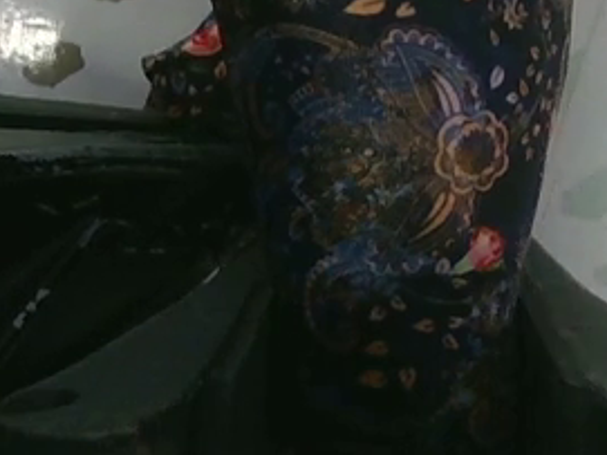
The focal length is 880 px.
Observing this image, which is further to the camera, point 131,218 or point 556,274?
point 131,218

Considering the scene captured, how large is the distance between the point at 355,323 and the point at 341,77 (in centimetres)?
2.6

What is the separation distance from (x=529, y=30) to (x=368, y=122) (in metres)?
0.022

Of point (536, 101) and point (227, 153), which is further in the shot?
point (227, 153)

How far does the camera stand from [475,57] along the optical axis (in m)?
0.091

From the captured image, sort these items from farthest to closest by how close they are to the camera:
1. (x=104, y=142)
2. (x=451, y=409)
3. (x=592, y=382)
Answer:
(x=104, y=142) > (x=451, y=409) > (x=592, y=382)

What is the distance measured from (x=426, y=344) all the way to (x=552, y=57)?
36mm

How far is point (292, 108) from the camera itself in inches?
3.69

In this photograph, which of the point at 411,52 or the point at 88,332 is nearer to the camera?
the point at 411,52

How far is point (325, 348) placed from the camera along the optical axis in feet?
0.326

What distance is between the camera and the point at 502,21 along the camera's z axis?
0.092m

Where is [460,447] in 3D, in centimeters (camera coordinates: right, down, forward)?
(1.8, 2.5, 10.2)

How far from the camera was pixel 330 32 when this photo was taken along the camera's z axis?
0.090 m

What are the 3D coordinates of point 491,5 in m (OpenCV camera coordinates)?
(0.020, -0.024, 0.090)

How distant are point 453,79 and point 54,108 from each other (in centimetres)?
7.1

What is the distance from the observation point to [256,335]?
0.099 metres

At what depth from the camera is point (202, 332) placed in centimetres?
9.7

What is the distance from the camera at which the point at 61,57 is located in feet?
0.599

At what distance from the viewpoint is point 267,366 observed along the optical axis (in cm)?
10.8

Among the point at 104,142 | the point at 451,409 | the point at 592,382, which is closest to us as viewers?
the point at 592,382

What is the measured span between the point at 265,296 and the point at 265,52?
0.101 feet

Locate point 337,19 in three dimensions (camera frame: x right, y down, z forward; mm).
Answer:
(3, -21, 89)

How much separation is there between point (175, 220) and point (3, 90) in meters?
0.068
